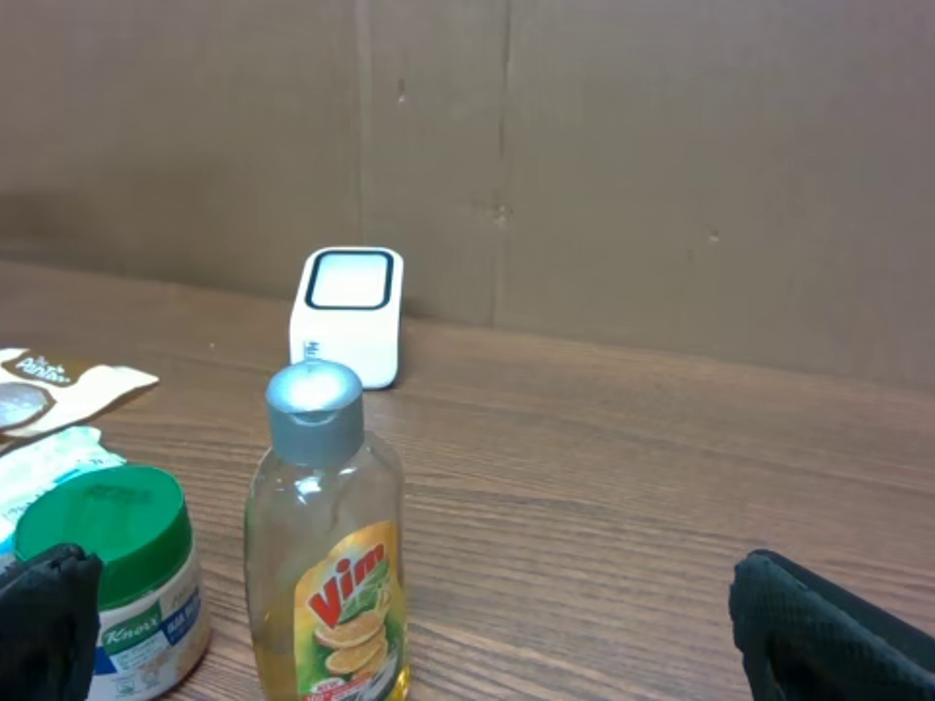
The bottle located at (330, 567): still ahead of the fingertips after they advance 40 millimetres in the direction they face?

yes

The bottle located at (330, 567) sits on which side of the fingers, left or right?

left

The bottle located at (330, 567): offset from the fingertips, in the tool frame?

34 millimetres to the left, then 83 millimetres down, then 89 millimetres forward

